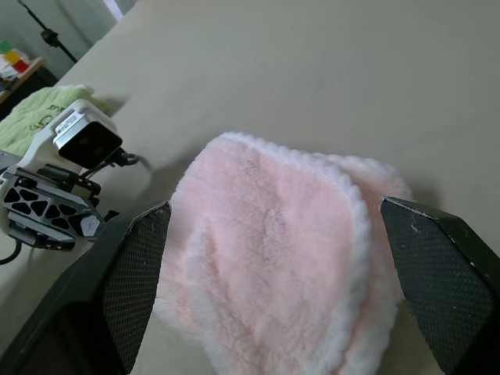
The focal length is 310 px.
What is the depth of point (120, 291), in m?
0.065
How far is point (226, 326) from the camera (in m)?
0.141
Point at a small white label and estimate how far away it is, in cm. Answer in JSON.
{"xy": [73, 119], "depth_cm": 24.5}
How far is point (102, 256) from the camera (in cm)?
6.4
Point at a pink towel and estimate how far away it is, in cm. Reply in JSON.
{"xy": [278, 277], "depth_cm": 14.5}
